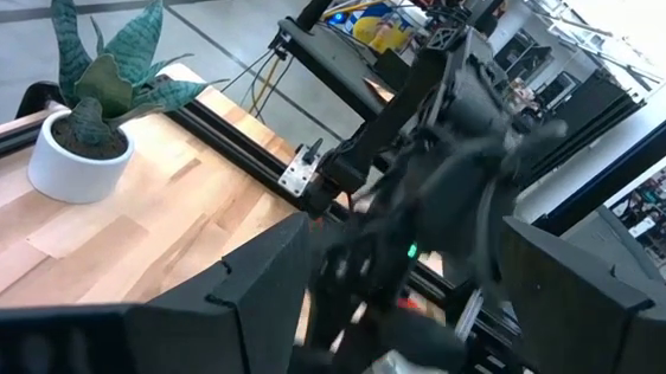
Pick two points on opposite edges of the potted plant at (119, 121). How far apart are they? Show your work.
Actual size ≈ 22.1 cm
Opposite edges: (110, 192), (134, 19)
Size in the image = √((134 − 110)² + (192 − 19)²) = 175 px
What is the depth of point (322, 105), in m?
3.117
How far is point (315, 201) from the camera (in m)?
0.734
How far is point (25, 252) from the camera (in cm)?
40.1
